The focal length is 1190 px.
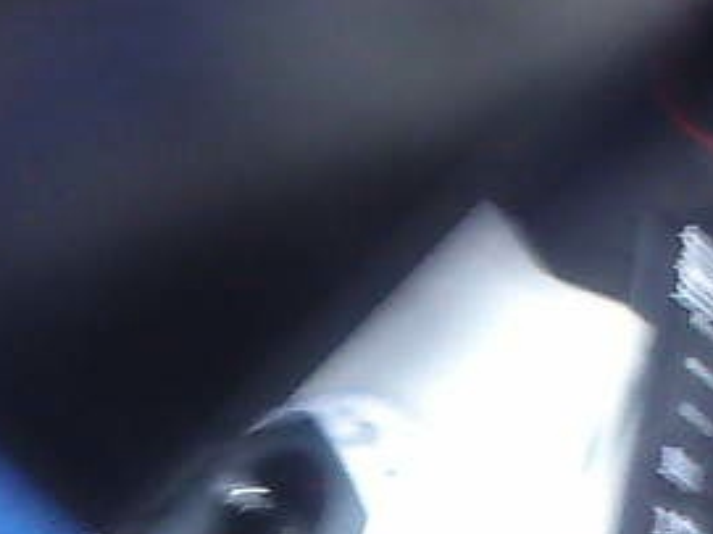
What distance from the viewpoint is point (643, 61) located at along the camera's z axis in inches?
19.45

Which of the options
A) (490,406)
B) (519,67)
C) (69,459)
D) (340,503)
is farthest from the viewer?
(490,406)

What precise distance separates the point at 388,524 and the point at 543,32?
152mm

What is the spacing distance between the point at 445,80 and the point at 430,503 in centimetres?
14.1

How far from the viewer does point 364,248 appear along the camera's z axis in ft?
0.964

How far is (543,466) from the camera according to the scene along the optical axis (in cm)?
41.3

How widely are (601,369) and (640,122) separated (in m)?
0.113

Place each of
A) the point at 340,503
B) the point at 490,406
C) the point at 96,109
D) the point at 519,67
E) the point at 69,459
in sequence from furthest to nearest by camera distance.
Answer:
the point at 490,406, the point at 340,503, the point at 519,67, the point at 69,459, the point at 96,109

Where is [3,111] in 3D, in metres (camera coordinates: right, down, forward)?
(-0.064, -0.028, 0.219)

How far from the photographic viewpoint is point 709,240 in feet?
1.302

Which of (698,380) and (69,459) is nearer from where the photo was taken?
(69,459)

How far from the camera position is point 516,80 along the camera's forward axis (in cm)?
30.0

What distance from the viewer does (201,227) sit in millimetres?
259

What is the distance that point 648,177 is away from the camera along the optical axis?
1.499ft

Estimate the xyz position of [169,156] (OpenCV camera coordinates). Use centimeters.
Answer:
(-3.8, -2.3, 24.5)

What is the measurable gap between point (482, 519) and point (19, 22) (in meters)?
0.259

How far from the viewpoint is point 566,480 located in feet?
1.310

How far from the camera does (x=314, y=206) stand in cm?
27.7

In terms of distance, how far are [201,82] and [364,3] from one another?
42 millimetres

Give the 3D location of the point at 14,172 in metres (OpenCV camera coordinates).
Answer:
(-0.064, -0.018, 0.226)

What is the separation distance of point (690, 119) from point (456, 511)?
19.2cm

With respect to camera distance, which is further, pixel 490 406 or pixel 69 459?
pixel 490 406

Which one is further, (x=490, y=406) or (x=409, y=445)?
(x=490, y=406)
